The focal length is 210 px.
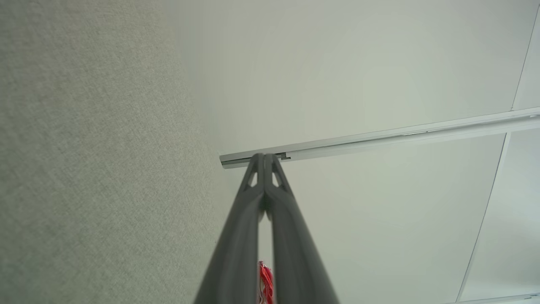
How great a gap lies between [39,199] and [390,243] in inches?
43.45

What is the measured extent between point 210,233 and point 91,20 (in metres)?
0.326

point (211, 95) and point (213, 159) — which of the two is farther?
point (211, 95)

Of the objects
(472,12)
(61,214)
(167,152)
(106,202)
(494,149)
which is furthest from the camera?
(494,149)

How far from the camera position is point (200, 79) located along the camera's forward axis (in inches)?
25.98

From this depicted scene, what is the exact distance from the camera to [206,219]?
353mm

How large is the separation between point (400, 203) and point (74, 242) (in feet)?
3.098

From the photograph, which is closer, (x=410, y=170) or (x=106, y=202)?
(x=106, y=202)

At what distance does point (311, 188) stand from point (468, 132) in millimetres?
561

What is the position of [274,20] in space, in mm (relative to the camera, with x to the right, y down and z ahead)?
(13, -352, 579)

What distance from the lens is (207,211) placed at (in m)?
0.363

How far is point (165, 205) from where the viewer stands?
9.82 inches

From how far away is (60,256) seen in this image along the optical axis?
0.447 ft

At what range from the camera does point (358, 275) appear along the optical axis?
0.993m

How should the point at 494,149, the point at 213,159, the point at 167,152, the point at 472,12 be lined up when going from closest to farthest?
1. the point at 167,152
2. the point at 213,159
3. the point at 472,12
4. the point at 494,149

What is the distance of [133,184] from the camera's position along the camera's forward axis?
20.9 cm

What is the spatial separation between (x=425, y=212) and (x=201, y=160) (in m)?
0.899

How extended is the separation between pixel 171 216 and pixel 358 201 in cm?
74.3

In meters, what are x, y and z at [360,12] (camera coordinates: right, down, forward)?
(0.249, -0.362, 0.555)

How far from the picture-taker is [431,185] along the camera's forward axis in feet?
2.491

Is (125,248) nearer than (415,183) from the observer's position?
Yes

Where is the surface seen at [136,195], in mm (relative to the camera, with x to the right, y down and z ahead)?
(-137, 52, 209)

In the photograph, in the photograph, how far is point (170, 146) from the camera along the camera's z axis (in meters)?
0.282
